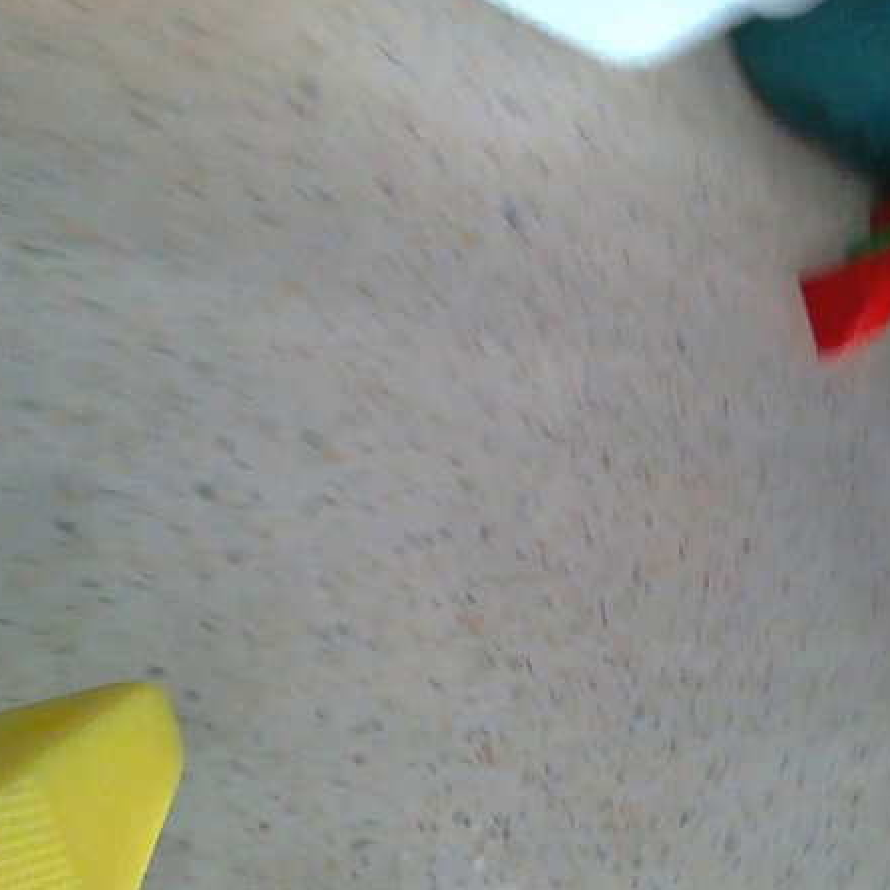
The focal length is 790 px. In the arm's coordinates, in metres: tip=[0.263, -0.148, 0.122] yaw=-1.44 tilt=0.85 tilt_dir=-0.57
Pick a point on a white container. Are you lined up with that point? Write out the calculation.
White container: at (625, 11)
Spot straight below the gripper: (282, 639)
Error right in the image ≈ 0.074 m
Error up in the image ≈ 0.171 m
Image right, in the arm's axes = (cos(yaw), sin(yaw)) = (cos(-1.44), sin(-1.44)) = (0.130, -0.991)
Image up, in the arm's axes = (-sin(yaw), cos(yaw)) = (0.991, 0.130)
Move = error right × image right + error up × image up = 0.074 × (0.130, -0.991) + 0.171 × (0.991, 0.130) = (0.179, -0.051) m
New position = tip + move = (0.263, -0.148) + (0.179, -0.051) = (0.442, -0.199) m
Distance to move = √(0.179² + (-0.051)²) = 0.186 m
Lined up (within 0.02 m)? 0.186 ≥ 0.02, so no
